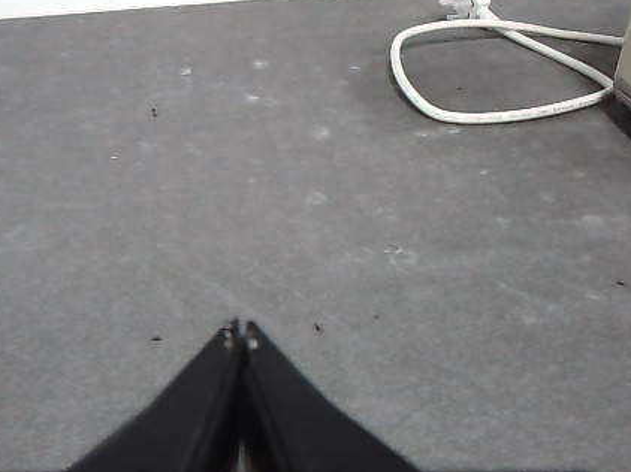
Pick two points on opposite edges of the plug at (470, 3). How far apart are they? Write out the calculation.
Real size ≈ 4.4 cm
Opposite edges: (440, 3), (489, 3)
Size in the image = 489 - 440 = 49 px
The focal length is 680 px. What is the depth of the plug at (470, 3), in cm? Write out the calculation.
Distance = focal length · real size / size in the image = 680 · 4.4 / 49 = 61.1 cm
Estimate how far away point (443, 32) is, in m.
0.629
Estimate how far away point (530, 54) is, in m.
0.571
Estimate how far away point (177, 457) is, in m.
0.082
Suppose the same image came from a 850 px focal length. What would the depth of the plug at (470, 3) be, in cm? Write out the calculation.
Distance = focal length · real size / size in the image = 850 · 4.4 / 49 = 76.3 cm
